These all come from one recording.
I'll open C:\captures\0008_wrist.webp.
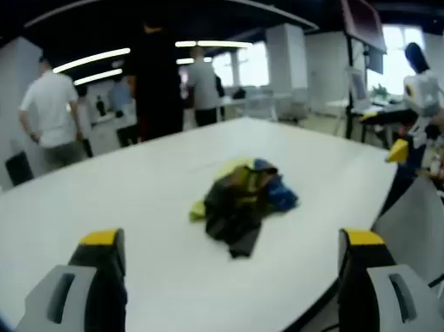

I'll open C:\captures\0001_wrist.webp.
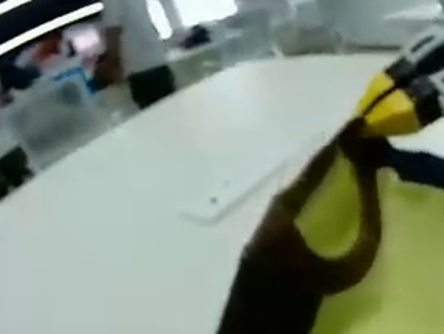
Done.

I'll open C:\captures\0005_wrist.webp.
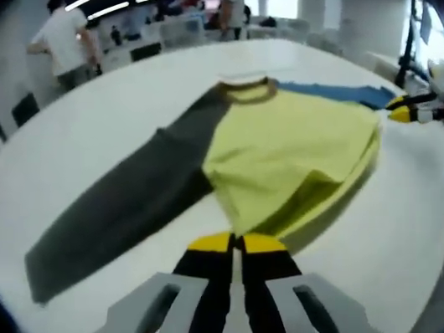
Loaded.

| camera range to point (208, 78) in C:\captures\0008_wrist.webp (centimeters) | 209 |
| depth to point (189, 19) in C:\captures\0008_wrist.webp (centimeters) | 301 |
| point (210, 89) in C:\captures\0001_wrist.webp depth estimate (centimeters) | 87 |
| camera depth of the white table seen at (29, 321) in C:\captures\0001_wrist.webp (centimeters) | 25 |
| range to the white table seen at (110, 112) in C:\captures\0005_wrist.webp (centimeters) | 34 |
